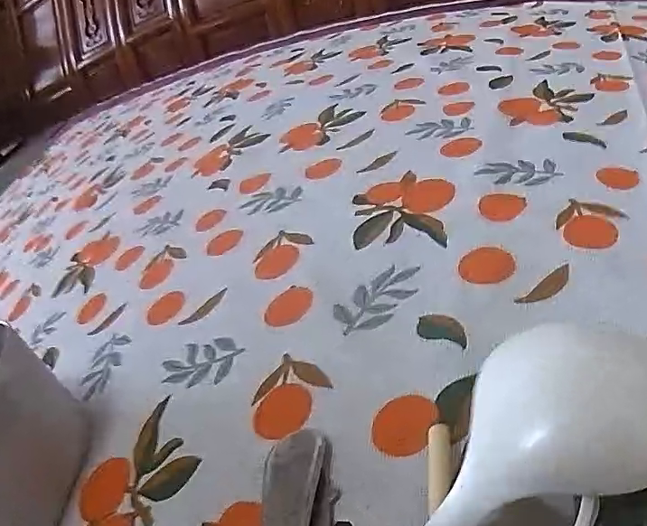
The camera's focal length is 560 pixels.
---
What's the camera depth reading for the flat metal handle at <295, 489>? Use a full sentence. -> The flat metal handle at <295, 489> has a depth from the camera of 14.9 centimetres.
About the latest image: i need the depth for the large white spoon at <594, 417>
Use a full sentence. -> The large white spoon at <594, 417> sits 10.2 centimetres from the camera.
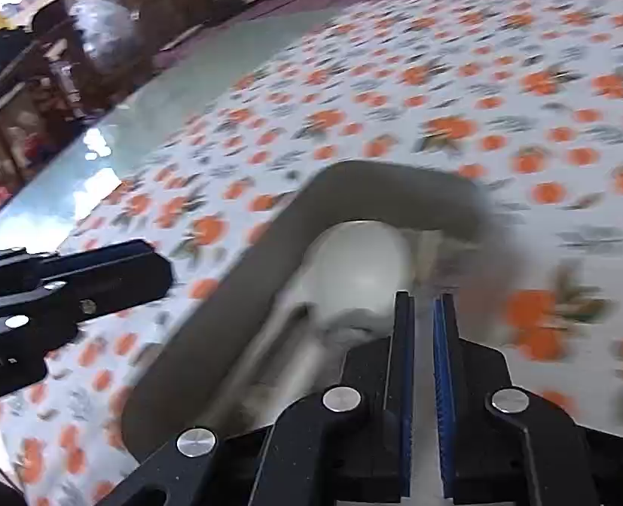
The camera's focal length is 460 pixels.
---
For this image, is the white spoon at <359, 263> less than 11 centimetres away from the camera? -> Nope.
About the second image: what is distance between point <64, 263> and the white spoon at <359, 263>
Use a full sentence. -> A straight line from point <64, 263> to the white spoon at <359, 263> would be 15.6 centimetres long.
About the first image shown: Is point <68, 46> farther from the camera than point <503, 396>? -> Yep.
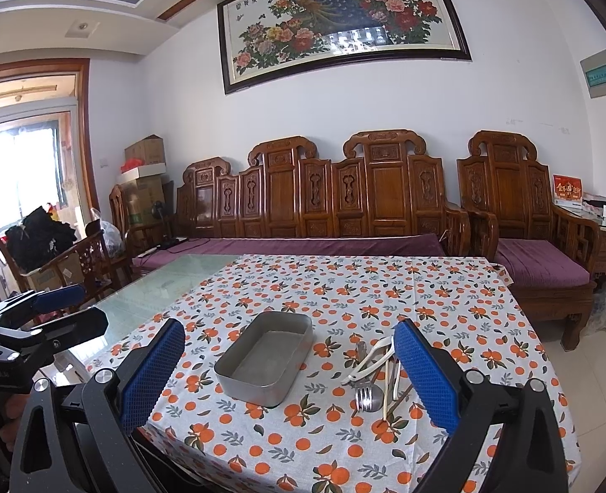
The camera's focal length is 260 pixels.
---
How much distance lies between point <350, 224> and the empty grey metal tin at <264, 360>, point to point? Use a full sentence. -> Taking depth into account, point <350, 224> and the empty grey metal tin at <264, 360> are 122.6 centimetres apart.
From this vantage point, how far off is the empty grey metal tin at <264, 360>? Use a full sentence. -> The empty grey metal tin at <264, 360> sits 46.7 centimetres from the camera.
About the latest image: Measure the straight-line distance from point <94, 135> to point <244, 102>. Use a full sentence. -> In the real scene, point <94, 135> and point <244, 102> are separated by 151.0 centimetres, point to point.
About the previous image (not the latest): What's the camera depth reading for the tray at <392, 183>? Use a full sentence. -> The depth at the tray at <392, 183> is 27.1 centimetres.
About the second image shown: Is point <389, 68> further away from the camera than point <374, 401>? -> Yep.
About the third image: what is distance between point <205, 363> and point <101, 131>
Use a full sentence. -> Point <205, 363> and point <101, 131> sit about 253.5 centimetres from each other.
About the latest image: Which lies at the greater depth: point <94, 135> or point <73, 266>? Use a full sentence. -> Between point <73, 266> and point <94, 135>, the one that lies farther from the camera is point <94, 135>.
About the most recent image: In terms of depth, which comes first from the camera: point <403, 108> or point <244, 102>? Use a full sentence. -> Comparing point <403, 108> and point <244, 102>, the smaller distance from the camera belongs to point <403, 108>.
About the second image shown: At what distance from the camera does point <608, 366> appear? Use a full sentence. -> Point <608, 366> appears at a camera distance of 18.0 centimetres.
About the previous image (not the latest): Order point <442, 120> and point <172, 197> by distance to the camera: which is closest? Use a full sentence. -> Between point <442, 120> and point <172, 197>, the one that comes first in depth is point <442, 120>.
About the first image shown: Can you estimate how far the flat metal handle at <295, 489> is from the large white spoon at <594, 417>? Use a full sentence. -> In the real scene, the large white spoon at <594, 417> and the flat metal handle at <295, 489> are separated by 8.7 centimetres, point to point.
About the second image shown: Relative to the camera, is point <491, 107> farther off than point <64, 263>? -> Yep.
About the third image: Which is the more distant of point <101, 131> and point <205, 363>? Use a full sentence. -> In terms of distance to the camera, between point <101, 131> and point <205, 363> the larger belongs to point <101, 131>.
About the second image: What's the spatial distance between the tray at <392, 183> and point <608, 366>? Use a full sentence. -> The distance of the tray at <392, 183> from point <608, 366> is about 16.0 centimetres.
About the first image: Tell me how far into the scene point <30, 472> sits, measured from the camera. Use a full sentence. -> The depth of point <30, 472> is 17.0 centimetres.
